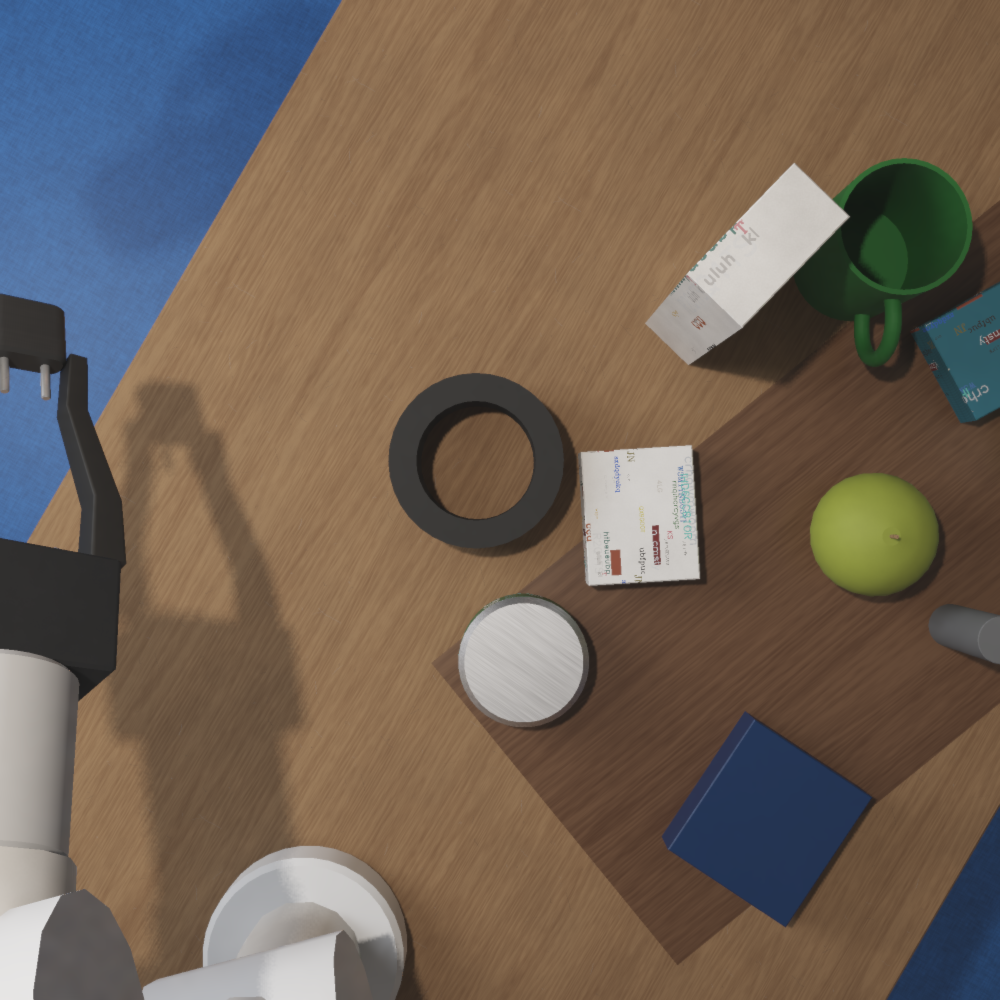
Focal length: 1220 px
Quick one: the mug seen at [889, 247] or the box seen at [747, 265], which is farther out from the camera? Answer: mug
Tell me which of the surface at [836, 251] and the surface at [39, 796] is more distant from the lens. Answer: surface at [836, 251]
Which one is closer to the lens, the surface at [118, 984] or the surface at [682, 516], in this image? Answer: surface at [118, 984]
